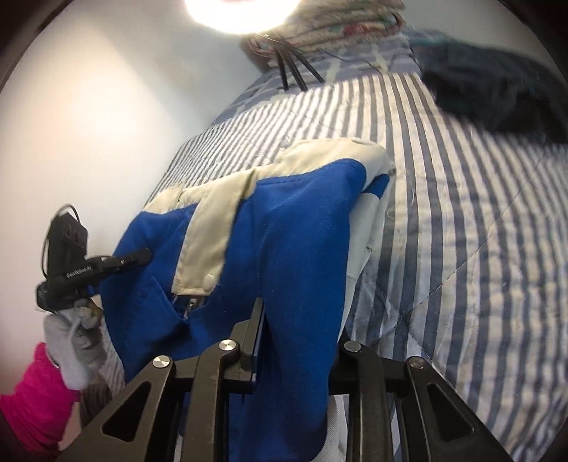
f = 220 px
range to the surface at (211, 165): 0.432 m.
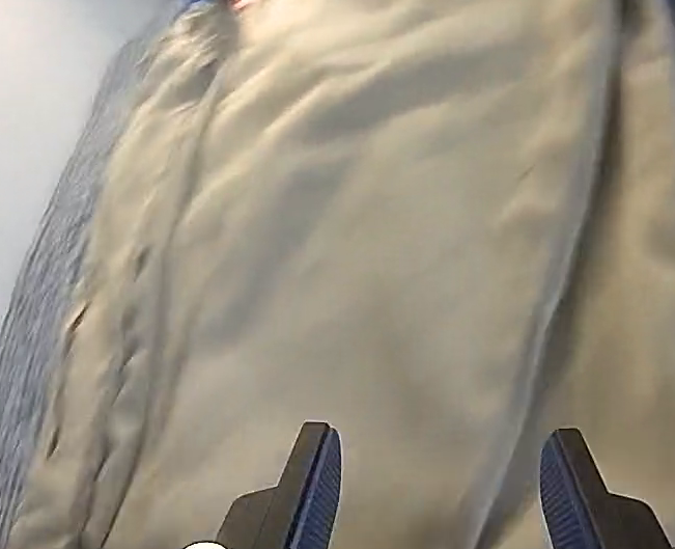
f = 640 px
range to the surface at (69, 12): 0.856 m.
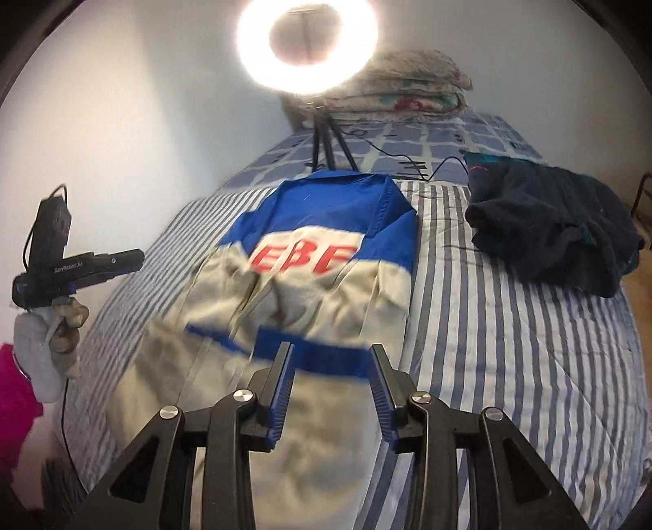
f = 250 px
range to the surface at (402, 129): 0.731 m.
